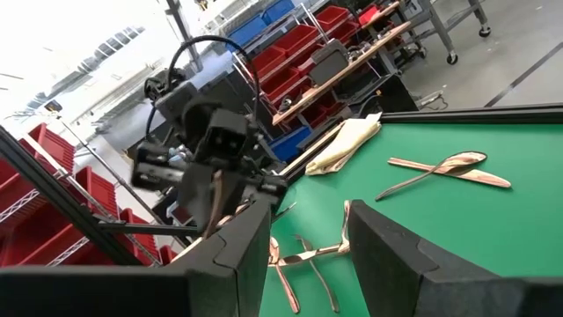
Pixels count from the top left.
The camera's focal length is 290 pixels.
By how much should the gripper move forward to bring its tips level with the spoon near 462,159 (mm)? 265 millimeters
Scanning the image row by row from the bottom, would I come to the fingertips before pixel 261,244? no
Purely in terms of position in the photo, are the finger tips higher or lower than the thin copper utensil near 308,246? higher
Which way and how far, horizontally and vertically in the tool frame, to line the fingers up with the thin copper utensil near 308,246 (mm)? right 30 millimeters / down 233 millimeters
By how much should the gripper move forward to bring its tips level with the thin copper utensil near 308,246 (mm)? 282 millimeters
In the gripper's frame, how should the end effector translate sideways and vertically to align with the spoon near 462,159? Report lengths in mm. right 233 millimeters / down 79 millimeters
